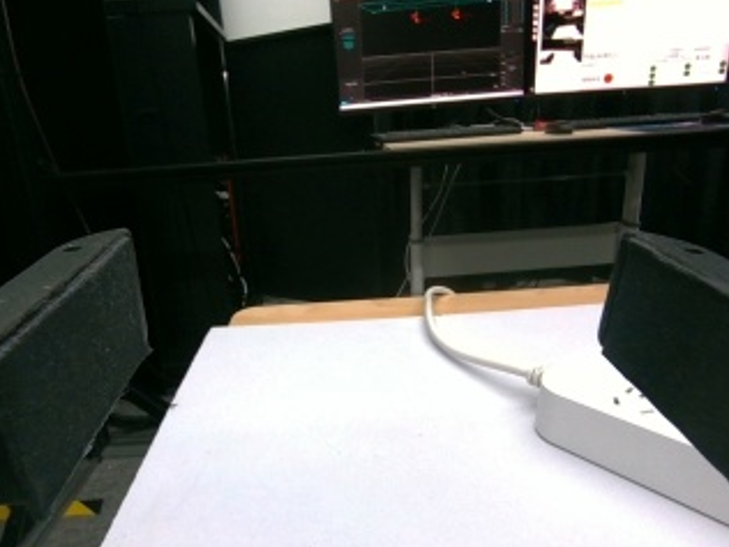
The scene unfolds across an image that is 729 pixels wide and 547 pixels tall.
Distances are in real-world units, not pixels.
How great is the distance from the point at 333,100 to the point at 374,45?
0.374 m

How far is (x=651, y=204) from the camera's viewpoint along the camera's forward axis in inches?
98.40

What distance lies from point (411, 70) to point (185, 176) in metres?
0.919

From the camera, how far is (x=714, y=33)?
167.0 centimetres

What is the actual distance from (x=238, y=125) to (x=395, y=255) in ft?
2.860

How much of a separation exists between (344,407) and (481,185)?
2.168 meters

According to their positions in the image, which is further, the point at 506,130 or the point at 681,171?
the point at 681,171

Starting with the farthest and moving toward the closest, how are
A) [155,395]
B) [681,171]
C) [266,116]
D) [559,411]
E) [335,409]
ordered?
[681,171]
[266,116]
[155,395]
[335,409]
[559,411]

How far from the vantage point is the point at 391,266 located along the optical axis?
7.262ft

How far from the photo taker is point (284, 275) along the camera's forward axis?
2.293 metres

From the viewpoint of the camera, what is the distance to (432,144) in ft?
5.060

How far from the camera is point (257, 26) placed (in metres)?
2.048

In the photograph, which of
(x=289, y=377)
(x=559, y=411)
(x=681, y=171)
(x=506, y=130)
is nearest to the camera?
(x=559, y=411)

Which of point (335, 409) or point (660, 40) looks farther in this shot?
point (660, 40)

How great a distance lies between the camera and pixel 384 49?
1.656 meters

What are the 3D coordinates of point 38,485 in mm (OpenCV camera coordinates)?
(-43, 28, 63)

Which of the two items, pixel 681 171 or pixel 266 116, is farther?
pixel 681 171

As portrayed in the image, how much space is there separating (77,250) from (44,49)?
4.498ft

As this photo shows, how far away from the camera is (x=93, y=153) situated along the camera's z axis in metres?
1.229

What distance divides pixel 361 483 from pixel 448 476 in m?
0.044

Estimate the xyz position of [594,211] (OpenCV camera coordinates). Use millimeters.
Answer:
(1059, -288, 2381)

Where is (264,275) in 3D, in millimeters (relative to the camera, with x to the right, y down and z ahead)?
(-471, 11, 2317)

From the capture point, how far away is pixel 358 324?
445 millimetres
